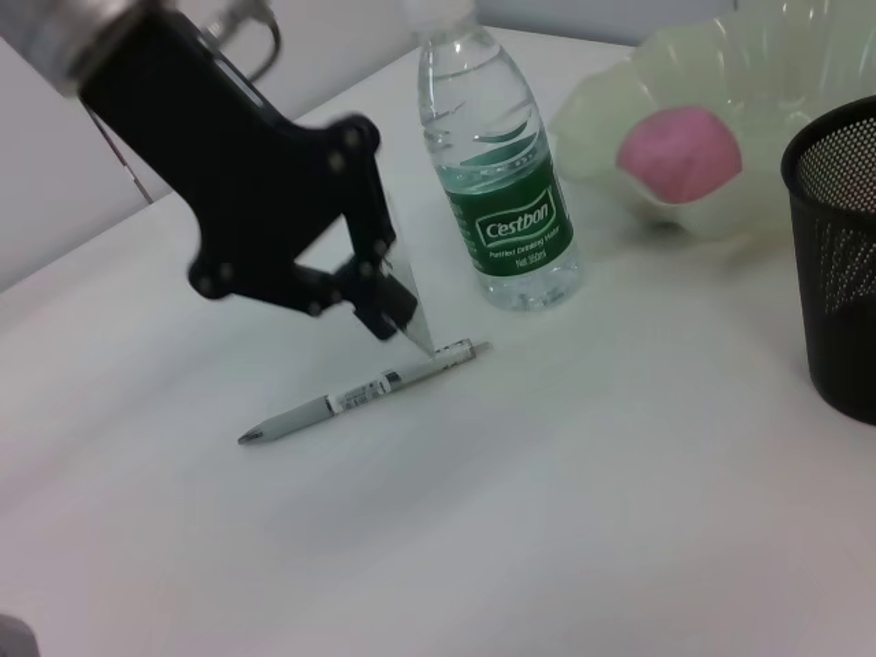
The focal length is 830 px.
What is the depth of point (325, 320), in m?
0.536
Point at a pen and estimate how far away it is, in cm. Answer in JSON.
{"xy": [363, 394], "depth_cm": 45.3}
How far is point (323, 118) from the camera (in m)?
0.825
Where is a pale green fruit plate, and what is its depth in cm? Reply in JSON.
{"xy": [767, 82], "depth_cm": 53.7}
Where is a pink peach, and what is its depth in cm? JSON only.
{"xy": [680, 152], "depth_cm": 44.2}
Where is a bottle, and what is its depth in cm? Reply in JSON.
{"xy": [500, 179], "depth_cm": 41.3}
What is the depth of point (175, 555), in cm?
41.4
